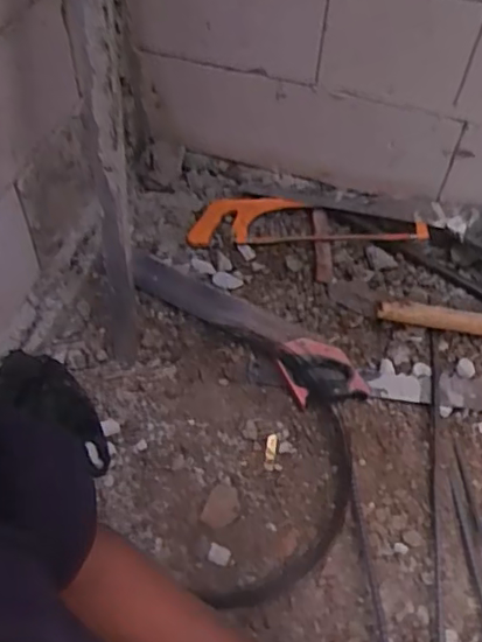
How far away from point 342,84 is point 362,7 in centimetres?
13.6

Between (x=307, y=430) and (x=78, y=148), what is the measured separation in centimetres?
60.3

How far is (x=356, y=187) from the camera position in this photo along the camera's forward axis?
1.279 metres

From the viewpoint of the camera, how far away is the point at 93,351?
1126 mm

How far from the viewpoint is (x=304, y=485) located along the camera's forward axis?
97.6 centimetres

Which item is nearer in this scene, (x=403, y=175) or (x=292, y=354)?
(x=292, y=354)

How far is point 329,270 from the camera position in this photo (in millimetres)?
1189

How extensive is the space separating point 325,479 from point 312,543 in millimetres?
99

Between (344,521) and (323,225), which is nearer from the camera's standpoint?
(344,521)

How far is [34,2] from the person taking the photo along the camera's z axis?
90.3 cm

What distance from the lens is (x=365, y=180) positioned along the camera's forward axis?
49.82 inches

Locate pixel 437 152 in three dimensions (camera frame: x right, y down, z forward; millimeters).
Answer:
(345, -297, 1173)

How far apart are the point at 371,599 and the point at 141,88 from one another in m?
0.964

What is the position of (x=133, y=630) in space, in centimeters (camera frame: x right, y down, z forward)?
(-8.3, 24.0, 51.3)

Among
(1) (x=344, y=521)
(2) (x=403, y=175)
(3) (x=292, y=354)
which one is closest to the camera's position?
(1) (x=344, y=521)

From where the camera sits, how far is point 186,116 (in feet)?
4.207

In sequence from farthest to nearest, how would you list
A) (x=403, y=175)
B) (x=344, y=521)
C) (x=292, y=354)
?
1. (x=403, y=175)
2. (x=292, y=354)
3. (x=344, y=521)

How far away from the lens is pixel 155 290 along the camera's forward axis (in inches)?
46.76

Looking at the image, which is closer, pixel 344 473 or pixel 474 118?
pixel 344 473

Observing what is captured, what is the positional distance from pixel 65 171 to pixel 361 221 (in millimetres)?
542

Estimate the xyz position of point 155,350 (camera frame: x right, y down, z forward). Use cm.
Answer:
(-14.5, 5.1, 113.9)

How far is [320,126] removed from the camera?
3.992 ft

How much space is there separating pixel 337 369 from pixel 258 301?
191mm
